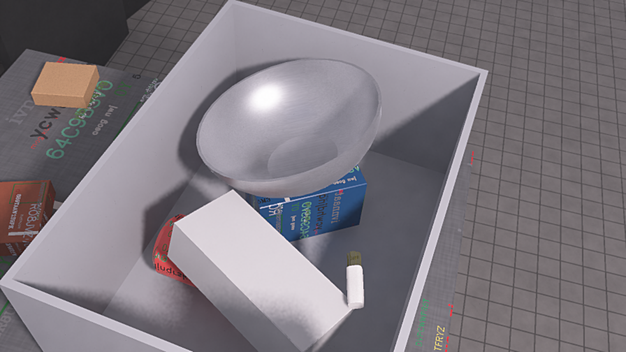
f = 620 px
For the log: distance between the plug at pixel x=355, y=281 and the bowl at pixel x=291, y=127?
Approximately 22.3 centimeters.

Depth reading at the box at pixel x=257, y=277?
Approximately 53.0 centimeters.

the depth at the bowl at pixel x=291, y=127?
Approximately 69.6 centimeters.

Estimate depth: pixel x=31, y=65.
Approximately 87.0 centimeters.

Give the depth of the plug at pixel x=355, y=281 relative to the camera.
Approximately 53.8 centimeters.

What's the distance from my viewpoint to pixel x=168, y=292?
Approximately 65.4 centimeters.

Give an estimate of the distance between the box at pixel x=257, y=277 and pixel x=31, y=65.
Approximately 54.3 centimeters.

